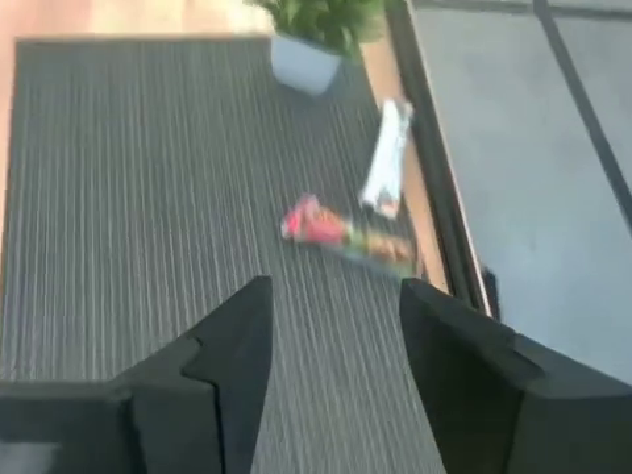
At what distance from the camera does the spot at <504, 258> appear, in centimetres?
Roughly 137.5 centimeters.
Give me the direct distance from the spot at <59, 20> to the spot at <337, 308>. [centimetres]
Roughly 41.0 centimeters.
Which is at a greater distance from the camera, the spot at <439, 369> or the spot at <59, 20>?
The spot at <59, 20>.
